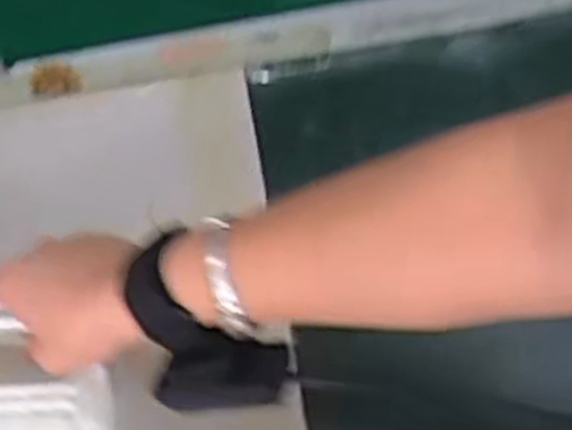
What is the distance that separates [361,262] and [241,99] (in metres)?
0.270

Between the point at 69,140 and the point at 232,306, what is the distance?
0.812 ft

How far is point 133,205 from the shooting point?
64.3 centimetres

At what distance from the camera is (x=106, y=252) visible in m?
0.488

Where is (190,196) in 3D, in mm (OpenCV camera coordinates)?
(-67, -14, 644)

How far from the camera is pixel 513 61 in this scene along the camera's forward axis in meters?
0.654

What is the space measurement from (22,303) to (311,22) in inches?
12.80

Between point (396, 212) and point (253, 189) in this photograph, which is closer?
point (396, 212)

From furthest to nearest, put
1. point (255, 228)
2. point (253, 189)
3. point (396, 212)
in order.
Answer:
point (253, 189)
point (255, 228)
point (396, 212)

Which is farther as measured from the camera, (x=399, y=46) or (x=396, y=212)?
(x=399, y=46)

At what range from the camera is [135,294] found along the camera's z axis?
0.454 metres

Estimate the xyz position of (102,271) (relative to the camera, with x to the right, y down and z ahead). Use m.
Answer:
(-0.093, 0.028, 0.471)

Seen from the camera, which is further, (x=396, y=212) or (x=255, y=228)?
(x=255, y=228)

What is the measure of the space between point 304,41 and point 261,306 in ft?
1.038

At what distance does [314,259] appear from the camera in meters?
0.407

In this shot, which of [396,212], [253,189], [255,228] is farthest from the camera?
[253,189]

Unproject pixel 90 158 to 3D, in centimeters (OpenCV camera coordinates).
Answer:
(-13.4, -3.9, 63.3)

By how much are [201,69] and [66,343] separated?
11.02 inches

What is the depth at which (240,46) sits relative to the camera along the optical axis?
0.687 m

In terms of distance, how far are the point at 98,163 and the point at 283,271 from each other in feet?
0.853

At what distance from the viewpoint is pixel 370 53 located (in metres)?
0.663

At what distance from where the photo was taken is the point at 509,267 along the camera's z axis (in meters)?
0.371

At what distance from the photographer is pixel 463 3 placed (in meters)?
0.684
